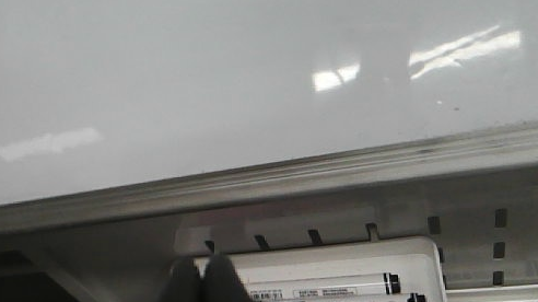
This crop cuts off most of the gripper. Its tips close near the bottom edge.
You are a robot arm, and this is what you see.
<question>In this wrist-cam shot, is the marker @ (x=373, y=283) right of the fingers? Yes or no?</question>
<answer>yes</answer>
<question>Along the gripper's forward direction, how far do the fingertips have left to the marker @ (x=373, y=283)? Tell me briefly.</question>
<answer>Around 21.9 cm forward.</answer>
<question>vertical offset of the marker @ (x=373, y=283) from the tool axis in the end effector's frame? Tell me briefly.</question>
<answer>Go 14.7 cm down.</answer>
